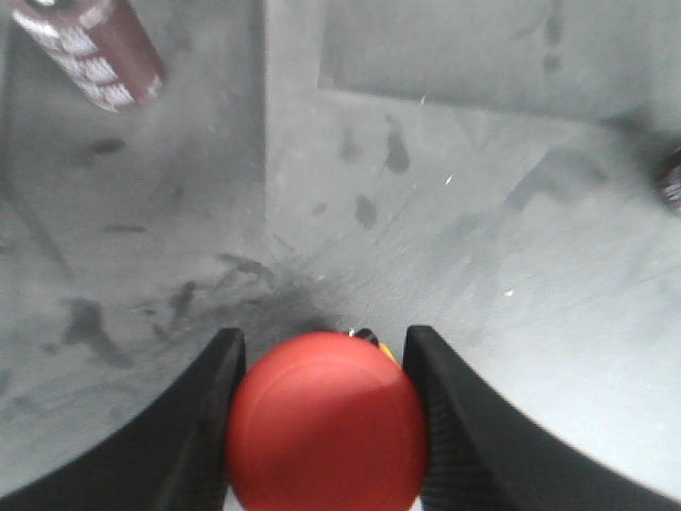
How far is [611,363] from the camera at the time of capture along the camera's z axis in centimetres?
18.0

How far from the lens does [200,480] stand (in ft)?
0.250

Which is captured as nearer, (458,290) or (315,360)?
(315,360)

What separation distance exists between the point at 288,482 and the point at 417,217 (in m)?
0.113

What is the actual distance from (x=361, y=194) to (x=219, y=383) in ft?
0.364

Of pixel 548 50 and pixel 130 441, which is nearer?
pixel 130 441

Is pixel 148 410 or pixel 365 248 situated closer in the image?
pixel 148 410

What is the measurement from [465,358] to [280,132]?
10.4cm

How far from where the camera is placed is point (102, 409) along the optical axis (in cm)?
17.3

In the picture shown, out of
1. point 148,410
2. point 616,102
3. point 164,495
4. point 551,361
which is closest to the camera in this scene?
point 164,495

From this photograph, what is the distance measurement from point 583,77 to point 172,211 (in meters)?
0.162

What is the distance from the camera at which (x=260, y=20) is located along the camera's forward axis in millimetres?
204

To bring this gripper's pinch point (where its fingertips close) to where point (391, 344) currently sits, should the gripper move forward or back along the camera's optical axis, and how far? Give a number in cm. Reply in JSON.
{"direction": "forward", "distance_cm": 5.9}

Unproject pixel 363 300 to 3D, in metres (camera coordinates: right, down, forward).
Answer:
(0.012, 0.024, 0.182)

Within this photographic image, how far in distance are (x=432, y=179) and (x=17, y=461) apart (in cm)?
16.7

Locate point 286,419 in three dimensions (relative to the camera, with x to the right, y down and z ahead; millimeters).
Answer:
(-8, 35, 99)

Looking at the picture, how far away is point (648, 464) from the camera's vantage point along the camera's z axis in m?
0.173

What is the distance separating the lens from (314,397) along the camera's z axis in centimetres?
10.0

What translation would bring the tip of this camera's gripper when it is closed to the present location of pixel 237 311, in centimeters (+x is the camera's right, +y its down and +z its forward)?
(-3.2, -0.3, 6.0)

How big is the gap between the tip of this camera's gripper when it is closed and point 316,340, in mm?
16

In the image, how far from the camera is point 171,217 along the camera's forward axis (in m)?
0.187

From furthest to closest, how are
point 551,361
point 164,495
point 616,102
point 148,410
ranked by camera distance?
point 616,102 → point 551,361 → point 148,410 → point 164,495

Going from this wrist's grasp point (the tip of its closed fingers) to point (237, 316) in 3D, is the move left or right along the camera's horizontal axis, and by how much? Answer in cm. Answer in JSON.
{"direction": "left", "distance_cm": 3.1}

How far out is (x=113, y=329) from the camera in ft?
0.585

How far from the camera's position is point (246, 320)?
180 millimetres

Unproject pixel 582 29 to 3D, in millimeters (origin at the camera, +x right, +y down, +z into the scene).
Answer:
(99, -79, 207)

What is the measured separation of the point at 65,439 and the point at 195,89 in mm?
128
